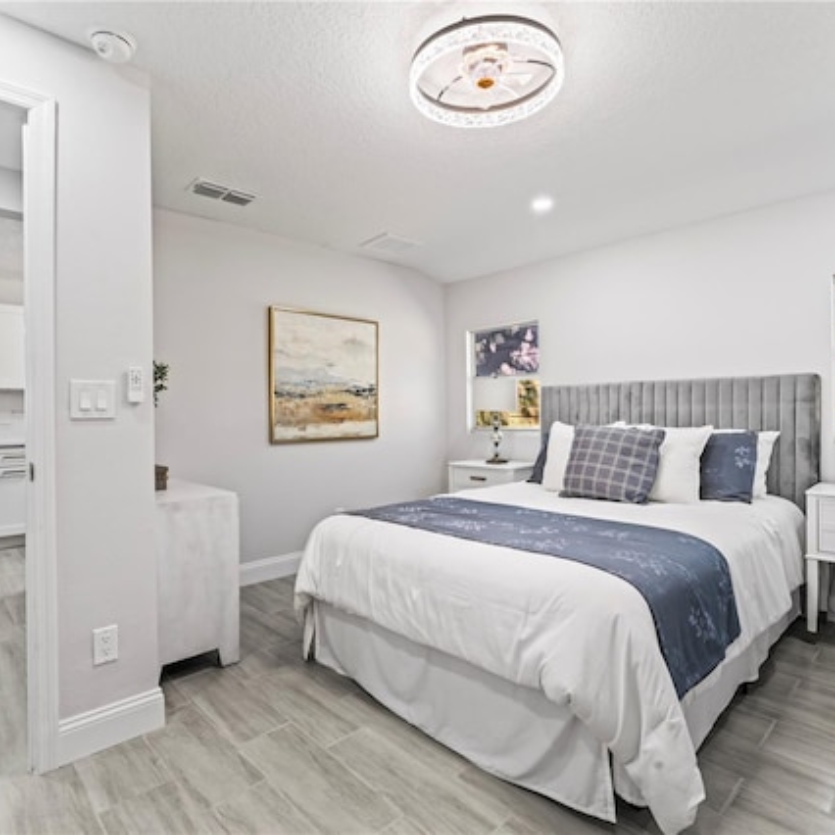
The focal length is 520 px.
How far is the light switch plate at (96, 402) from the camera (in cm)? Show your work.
Edges: (69, 399), (116, 399)
True size ~ 16.9 cm
Apparent size = 116 - 69 = 47 px
Distance from the camera = focal length * true size / apparent size = 520 * 16.9 / 47 = 187.0 cm
